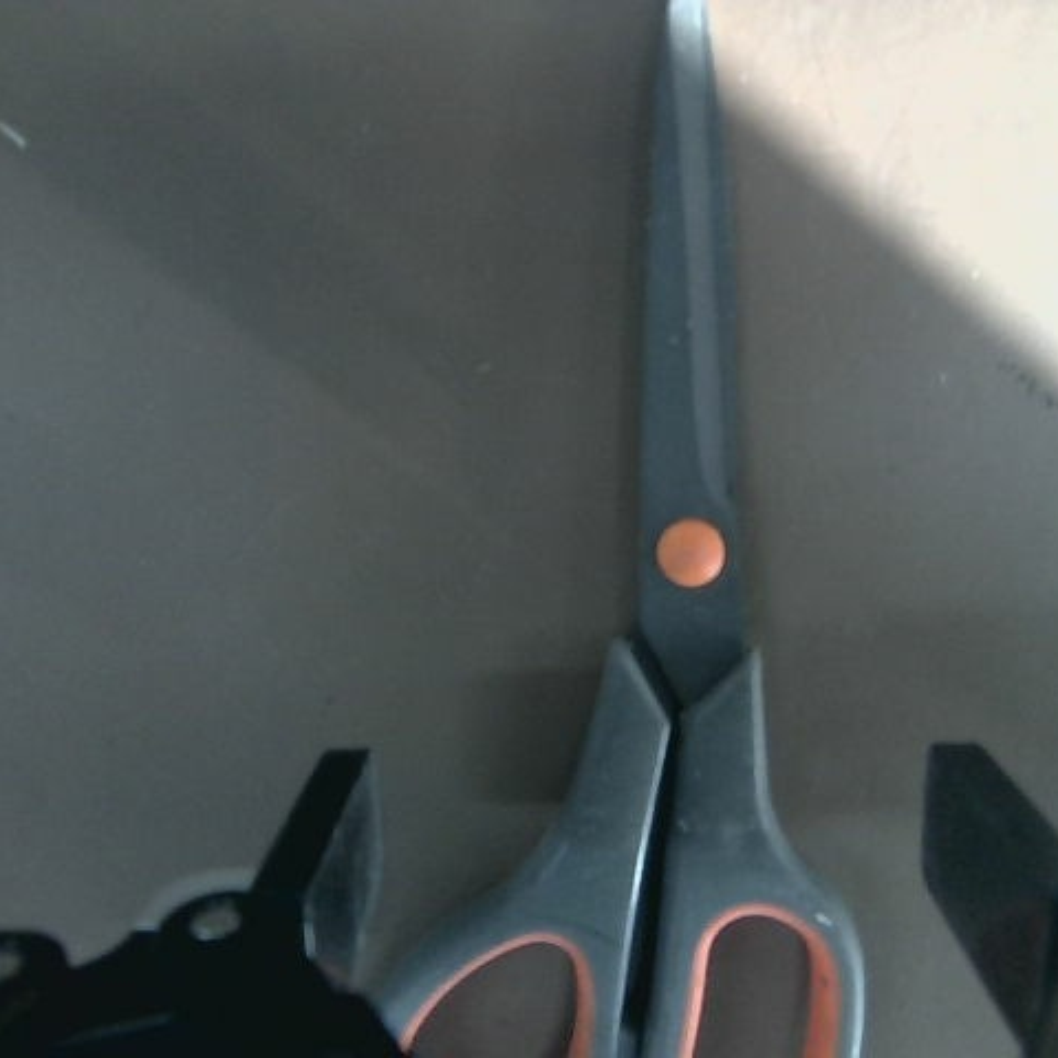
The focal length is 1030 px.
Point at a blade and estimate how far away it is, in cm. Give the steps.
Pixel: (695, 633)
Endpoints: (644, 352), (730, 349)
Size in pixels = √((730 - 644)² + (352 - 349)²) = 86 px
True size ≈ 1.3 cm
Distance = focal length · true size / size in pixels = 1030 · 1.3 / 86 = 15.6 cm
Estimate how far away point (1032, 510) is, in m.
0.157
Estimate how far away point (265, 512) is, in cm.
16.1
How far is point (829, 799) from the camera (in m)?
0.166
